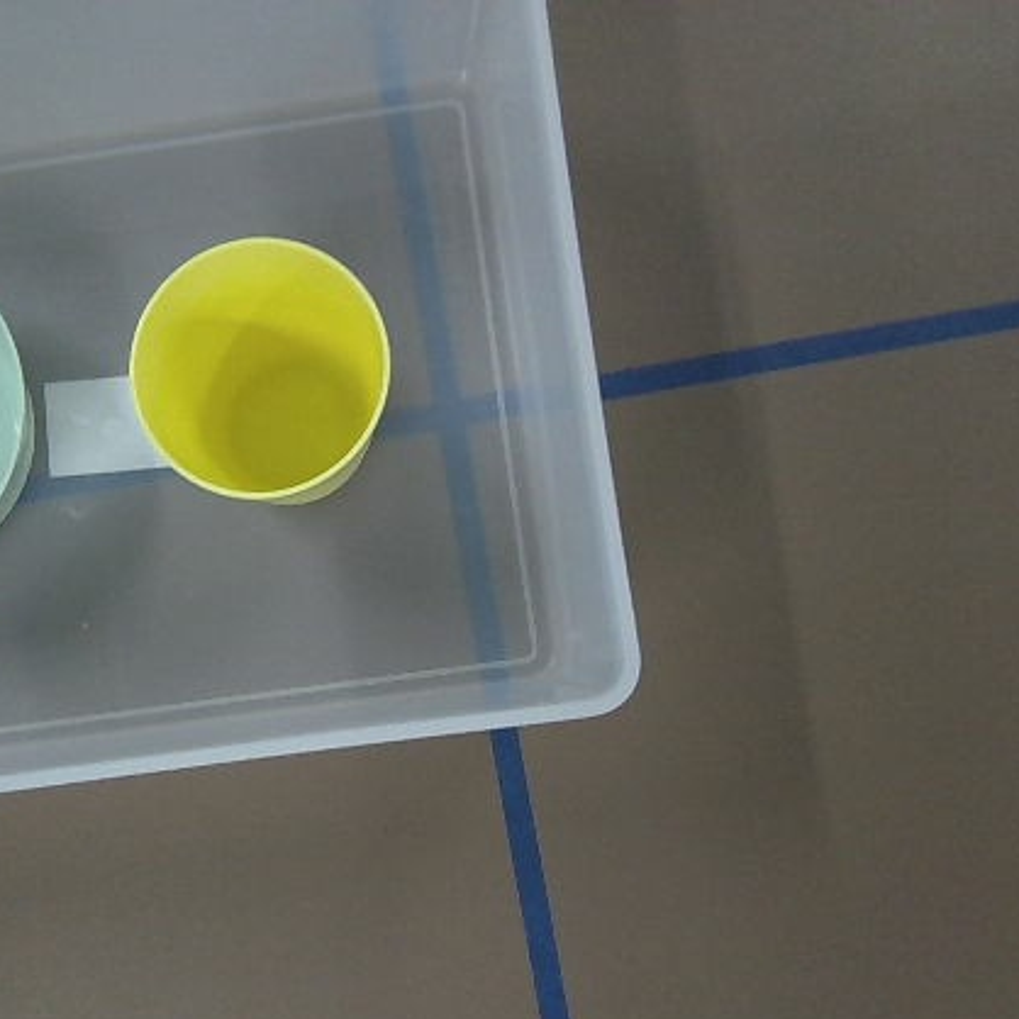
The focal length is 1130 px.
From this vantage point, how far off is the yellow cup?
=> roughly 41.3cm
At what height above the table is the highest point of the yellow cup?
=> roughly 7.9cm
